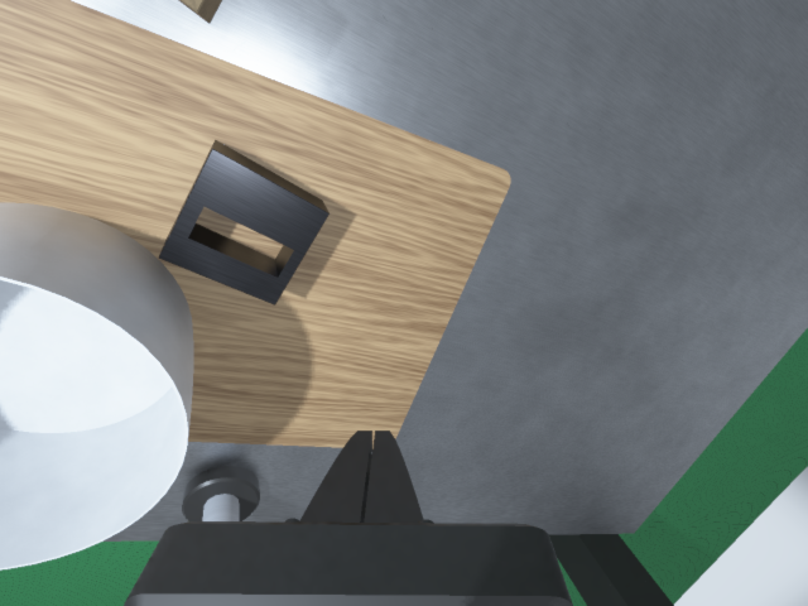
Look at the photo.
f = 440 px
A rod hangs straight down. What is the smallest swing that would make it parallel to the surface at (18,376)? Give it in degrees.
90 degrees
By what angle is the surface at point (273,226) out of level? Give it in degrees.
0 degrees
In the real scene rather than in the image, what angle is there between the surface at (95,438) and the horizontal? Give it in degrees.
84 degrees
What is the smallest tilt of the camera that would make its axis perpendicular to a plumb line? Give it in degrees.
56 degrees
